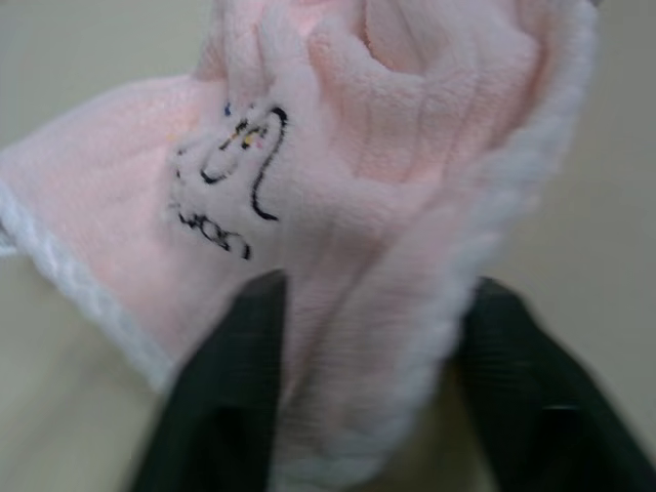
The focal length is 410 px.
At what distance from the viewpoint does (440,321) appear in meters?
0.071

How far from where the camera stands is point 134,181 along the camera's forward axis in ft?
0.471

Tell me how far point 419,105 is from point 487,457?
7.3cm

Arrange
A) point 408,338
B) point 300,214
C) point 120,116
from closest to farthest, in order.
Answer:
1. point 408,338
2. point 300,214
3. point 120,116

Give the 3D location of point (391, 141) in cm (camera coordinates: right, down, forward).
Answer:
(1.5, -2.6, 9.8)

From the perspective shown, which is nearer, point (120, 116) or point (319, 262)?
point (319, 262)

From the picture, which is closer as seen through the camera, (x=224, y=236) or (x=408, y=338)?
(x=408, y=338)

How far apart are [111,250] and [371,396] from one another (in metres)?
0.100

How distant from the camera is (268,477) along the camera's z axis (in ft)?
0.224

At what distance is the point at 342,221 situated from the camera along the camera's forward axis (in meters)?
0.095

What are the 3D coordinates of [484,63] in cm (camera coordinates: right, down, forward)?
(3.4, -4.0, 8.7)

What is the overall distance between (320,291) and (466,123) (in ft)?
0.165

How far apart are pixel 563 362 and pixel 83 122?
0.165 m

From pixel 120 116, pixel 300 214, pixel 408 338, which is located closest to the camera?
pixel 408 338

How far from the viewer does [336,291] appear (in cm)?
9.4

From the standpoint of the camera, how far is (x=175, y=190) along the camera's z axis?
0.138 m

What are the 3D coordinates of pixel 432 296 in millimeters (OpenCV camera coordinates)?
(19, 9, 73)

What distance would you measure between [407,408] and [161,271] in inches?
3.50

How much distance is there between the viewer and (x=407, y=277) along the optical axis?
77 millimetres

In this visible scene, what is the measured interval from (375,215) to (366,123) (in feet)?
0.085

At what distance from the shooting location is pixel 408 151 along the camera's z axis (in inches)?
3.77

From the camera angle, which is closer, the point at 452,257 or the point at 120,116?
the point at 452,257

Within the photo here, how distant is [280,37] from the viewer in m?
0.125
